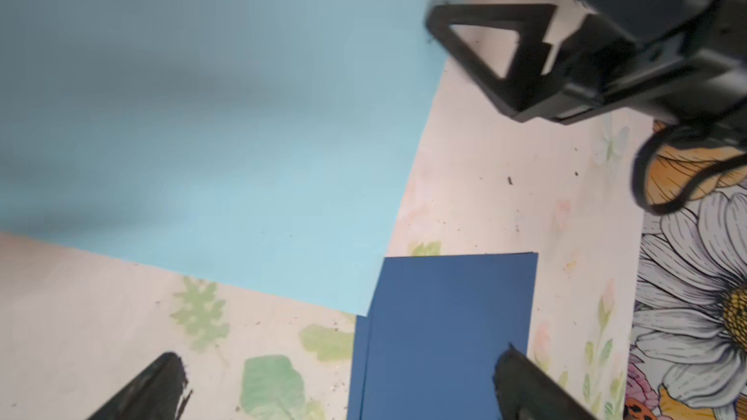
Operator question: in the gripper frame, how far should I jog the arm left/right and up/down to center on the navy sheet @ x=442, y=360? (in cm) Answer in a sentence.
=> Move 7.5 centimetres to the right and 13.5 centimetres down.
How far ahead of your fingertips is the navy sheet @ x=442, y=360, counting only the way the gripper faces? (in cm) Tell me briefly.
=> 10.4 centimetres along the approach axis.
